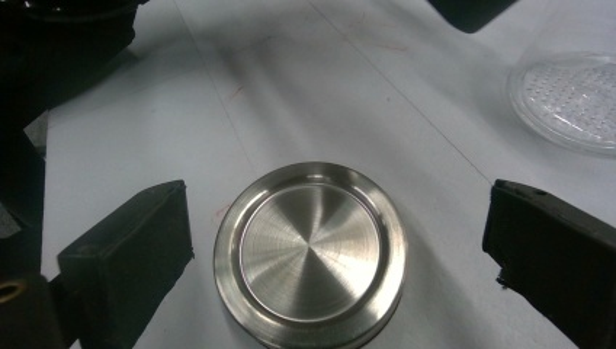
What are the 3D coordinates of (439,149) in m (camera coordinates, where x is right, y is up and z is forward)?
(0.064, 0.012, 0.152)

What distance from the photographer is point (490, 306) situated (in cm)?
11.3

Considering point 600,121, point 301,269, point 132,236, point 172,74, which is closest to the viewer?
point 132,236

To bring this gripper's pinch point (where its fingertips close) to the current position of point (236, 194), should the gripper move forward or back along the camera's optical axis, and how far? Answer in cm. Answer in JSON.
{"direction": "forward", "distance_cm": 4.1}

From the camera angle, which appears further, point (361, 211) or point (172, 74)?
point (172, 74)

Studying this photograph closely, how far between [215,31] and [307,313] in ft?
0.692

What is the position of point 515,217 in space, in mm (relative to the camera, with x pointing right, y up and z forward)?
(52, -11, 78)

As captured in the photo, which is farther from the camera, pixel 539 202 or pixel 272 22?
pixel 272 22

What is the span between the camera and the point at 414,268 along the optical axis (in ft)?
0.405

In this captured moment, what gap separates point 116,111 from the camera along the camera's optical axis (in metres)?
0.198

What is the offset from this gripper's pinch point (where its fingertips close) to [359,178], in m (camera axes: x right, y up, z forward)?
(0.012, 0.005, 0.014)

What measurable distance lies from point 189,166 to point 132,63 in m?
0.113

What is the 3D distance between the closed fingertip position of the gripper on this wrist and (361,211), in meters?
0.016

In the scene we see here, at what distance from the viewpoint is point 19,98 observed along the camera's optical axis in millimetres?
184

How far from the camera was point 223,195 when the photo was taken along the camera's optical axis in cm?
15.4

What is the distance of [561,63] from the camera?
173 millimetres

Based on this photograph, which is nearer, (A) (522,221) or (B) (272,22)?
(A) (522,221)

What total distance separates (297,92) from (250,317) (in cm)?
12.7

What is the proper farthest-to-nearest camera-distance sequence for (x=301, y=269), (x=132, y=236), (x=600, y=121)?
1. (x=600, y=121)
2. (x=301, y=269)
3. (x=132, y=236)

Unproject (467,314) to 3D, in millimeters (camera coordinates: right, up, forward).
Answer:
(57, -50, 112)

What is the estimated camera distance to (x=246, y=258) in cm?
11.7

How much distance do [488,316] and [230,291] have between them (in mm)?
92

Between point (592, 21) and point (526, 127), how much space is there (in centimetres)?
10.0

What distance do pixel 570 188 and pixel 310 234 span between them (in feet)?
0.371

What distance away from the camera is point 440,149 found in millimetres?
152

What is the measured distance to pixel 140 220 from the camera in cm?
6.8

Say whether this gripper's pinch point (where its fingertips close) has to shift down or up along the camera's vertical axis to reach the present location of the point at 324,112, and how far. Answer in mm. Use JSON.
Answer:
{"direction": "up", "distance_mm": 40}
